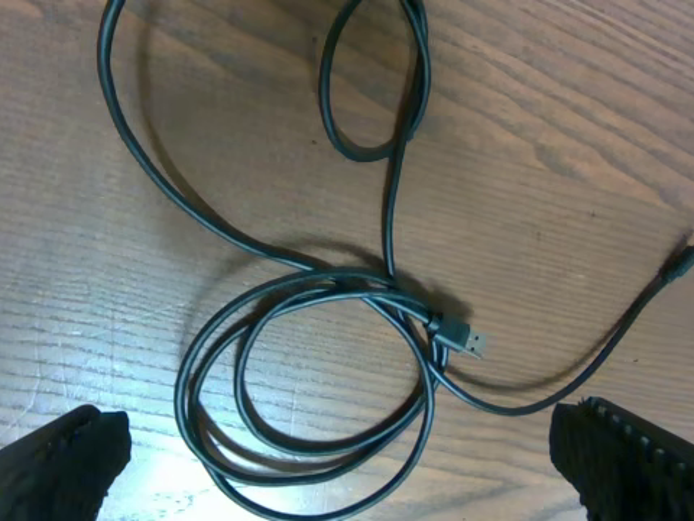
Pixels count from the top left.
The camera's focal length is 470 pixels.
To bring the tool in line with the small plug at (684, 259), nudge it right.
Along where the gripper points, the separation between its tips and the small plug at (684, 259) is 19 centimeters.
